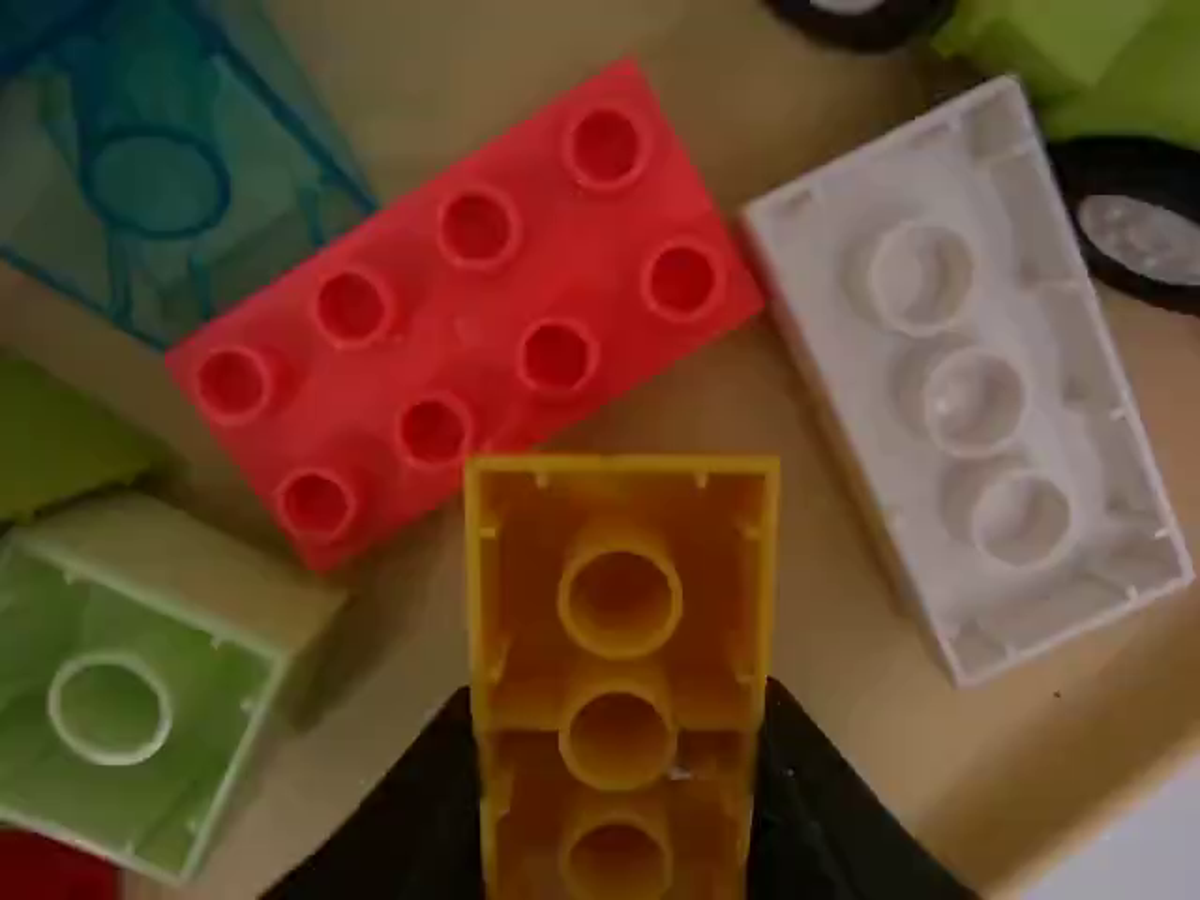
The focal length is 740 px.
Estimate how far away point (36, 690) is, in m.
0.080
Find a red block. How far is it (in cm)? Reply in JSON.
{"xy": [464, 314], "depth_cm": 8.3}
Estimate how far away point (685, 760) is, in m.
0.086
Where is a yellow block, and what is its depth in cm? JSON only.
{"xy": [623, 649], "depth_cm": 7.9}
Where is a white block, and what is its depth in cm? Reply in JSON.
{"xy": [972, 385], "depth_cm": 8.4}
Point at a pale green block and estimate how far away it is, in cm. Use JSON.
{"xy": [141, 675], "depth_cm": 7.7}
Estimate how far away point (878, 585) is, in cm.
10.0
